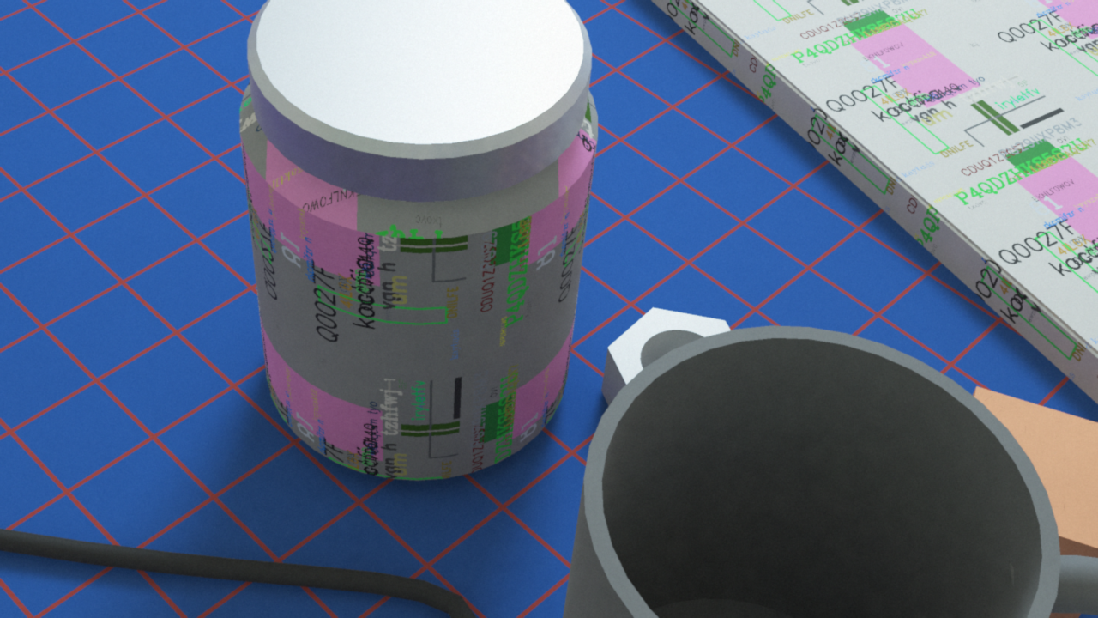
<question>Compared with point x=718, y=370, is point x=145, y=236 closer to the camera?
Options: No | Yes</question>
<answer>No</answer>
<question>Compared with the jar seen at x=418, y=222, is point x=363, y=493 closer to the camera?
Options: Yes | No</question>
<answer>No</answer>
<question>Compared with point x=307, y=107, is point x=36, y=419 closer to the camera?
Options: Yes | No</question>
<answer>No</answer>
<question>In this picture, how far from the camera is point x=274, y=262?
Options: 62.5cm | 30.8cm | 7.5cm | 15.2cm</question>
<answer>30.8cm</answer>
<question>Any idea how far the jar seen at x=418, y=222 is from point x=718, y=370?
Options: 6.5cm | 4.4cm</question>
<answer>6.5cm</answer>
